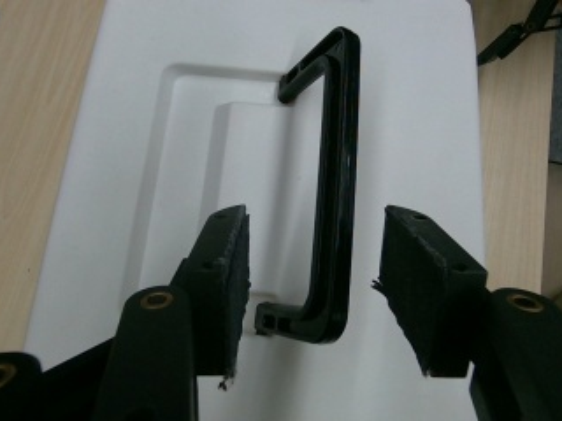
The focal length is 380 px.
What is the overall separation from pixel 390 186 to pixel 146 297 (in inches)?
4.55

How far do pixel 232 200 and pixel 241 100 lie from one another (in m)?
0.047

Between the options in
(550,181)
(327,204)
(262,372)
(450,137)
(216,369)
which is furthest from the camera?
(550,181)

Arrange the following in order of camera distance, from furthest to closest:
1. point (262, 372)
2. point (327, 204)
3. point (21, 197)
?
point (21, 197)
point (262, 372)
point (327, 204)

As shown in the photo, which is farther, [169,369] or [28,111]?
[28,111]

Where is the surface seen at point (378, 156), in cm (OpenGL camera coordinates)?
(4.1, 2.3, -16.1)

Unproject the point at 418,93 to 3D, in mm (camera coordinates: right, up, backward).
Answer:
(61, 52, -169)

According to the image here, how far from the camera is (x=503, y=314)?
0.064m

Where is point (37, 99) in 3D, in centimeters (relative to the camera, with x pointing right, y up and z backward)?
(-20.6, 9.4, -32.1)

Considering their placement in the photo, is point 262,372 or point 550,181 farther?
point 550,181

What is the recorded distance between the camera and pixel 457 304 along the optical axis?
71 millimetres

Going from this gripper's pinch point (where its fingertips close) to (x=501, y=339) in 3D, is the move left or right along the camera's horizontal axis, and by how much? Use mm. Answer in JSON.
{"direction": "right", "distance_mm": 26}

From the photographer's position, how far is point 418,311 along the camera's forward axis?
0.081 m

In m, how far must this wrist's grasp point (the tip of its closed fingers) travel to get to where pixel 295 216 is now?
0.042

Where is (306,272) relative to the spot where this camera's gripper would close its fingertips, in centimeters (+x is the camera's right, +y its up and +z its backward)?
(0.0, -1.7, -3.5)

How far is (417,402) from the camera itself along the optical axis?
13.7 centimetres

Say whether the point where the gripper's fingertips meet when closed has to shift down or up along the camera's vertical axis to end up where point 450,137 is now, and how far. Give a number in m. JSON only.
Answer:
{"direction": "up", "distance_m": 0.039}

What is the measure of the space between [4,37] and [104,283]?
1.028 feet

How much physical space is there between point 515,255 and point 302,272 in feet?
0.771

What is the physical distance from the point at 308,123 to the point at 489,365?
0.120 m

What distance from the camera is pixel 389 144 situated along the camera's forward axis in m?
0.163

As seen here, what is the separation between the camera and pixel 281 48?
0.569 ft

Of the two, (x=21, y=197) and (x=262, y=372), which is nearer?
(x=262, y=372)

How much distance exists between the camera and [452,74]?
17.1 cm

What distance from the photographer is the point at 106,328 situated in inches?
5.56

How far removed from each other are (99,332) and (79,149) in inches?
2.94

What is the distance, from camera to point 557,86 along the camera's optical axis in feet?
3.487
